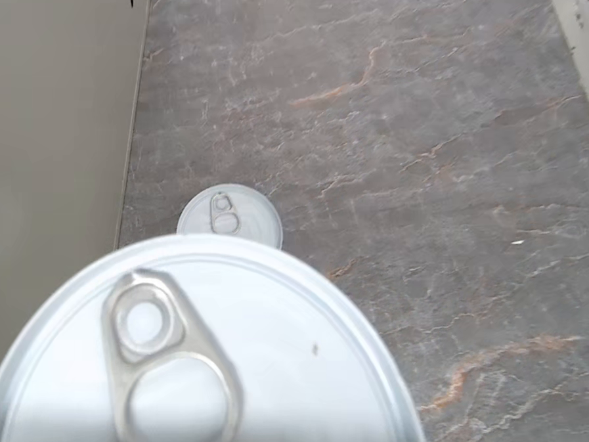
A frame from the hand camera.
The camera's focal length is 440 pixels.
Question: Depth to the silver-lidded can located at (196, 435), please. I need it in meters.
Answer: about 0.072 meters

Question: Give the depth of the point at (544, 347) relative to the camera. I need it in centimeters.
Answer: about 37.6 centimeters

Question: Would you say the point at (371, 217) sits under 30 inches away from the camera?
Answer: yes

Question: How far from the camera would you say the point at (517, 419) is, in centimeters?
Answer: about 35.2 centimeters

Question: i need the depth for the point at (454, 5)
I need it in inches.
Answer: about 20.2 inches

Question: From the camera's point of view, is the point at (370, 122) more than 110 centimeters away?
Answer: no

